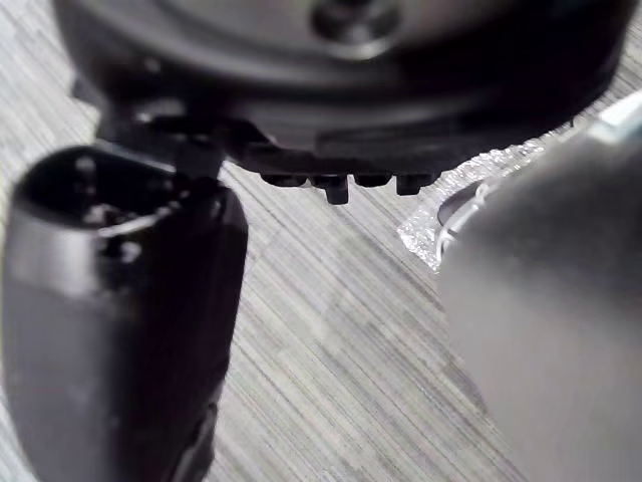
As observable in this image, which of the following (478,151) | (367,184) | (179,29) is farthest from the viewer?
(367,184)

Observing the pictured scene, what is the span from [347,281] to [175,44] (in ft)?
1.665

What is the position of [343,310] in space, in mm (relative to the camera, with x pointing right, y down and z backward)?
(26, 107, -539)

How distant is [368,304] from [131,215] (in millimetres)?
505

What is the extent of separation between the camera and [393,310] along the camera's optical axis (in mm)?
521

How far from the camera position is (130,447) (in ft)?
0.165

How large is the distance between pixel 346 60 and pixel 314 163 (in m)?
0.026

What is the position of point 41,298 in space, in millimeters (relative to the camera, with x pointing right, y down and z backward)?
(-42, 7, -43)

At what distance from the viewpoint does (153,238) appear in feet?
0.148

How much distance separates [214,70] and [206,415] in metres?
0.066

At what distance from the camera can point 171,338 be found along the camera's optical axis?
5.0cm

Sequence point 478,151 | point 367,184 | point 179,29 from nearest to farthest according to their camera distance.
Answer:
1. point 179,29
2. point 478,151
3. point 367,184

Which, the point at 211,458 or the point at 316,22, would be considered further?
the point at 211,458

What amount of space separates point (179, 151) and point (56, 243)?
22 millimetres

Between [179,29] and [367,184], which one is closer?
[179,29]

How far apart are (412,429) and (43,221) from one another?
595 mm

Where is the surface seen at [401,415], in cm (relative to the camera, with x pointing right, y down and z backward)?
(12.5, 28.1, -52.1)

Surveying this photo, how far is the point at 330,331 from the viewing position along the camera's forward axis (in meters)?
0.543

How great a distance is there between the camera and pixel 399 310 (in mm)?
519

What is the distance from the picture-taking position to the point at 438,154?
6.2 cm

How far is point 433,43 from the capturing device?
0.138 ft

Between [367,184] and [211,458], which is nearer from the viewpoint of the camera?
[211,458]

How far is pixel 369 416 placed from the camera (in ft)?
1.737
